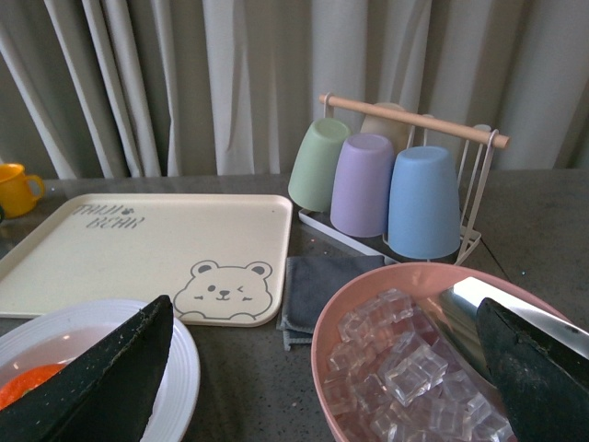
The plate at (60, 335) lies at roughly 355 millimetres from the camera.
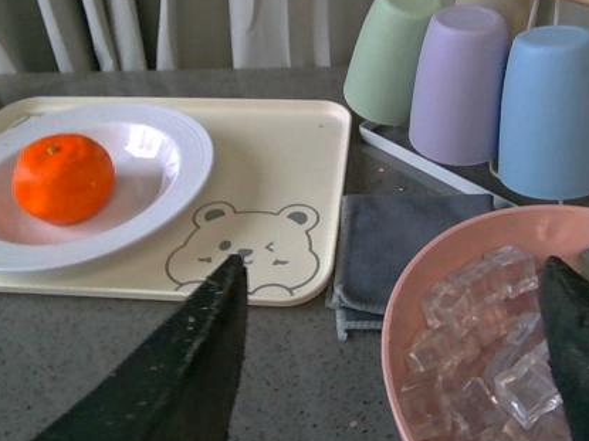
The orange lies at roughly 431 millimetres from the camera.
